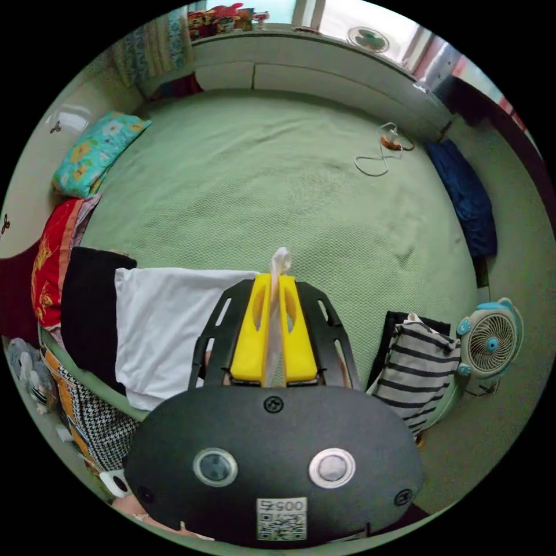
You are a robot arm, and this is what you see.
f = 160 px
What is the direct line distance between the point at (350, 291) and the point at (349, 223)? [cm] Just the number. 18.6
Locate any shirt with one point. (168, 324)
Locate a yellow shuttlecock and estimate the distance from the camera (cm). no yellow shuttlecock visible
